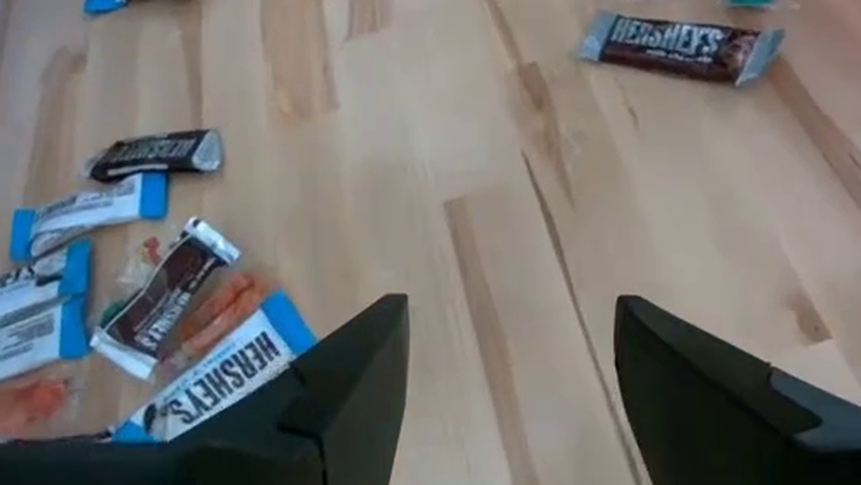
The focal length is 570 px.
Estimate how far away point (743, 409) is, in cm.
6.6
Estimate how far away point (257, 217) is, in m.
0.299
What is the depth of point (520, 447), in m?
0.221
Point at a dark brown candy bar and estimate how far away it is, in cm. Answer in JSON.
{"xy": [701, 51], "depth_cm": 26.6}
